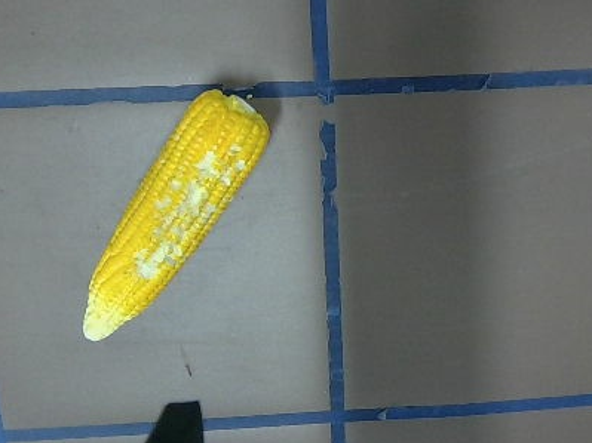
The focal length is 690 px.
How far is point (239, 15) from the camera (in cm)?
41.8
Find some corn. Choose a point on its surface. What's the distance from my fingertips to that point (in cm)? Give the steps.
Where the fingertips would meet: pixel (407, 415), depth ≈ 16.0 cm
Corn: pixel (217, 144), depth ≈ 39.1 cm
Forward = object depth − fingertip depth = 39.1 − 16.0 = 23.1 cm
Right of the fingertips ≈ -9.0 cm
Down from the fingertips ≈ -7.1 cm
Total distance = √(forward² + right² + down²) = √(23.1² + (-9.0)² + (-7.1)²) = 25.8 cm
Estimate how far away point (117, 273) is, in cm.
41.2
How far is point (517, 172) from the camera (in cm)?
45.4
